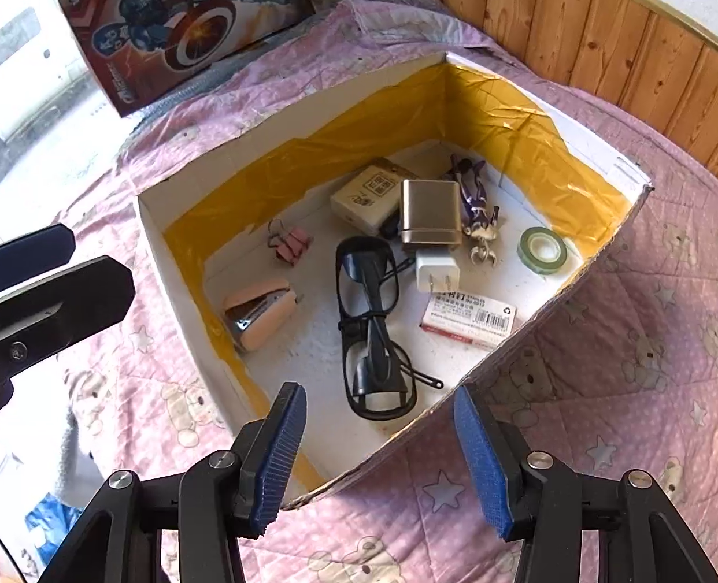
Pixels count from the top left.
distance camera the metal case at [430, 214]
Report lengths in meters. 0.271 m.
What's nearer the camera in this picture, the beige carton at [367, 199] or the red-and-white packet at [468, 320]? The red-and-white packet.
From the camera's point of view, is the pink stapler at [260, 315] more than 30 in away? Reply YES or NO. NO.
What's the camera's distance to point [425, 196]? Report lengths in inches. 10.7 in.
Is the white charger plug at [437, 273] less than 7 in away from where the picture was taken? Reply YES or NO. NO.
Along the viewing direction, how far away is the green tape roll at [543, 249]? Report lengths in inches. 11.9 in.
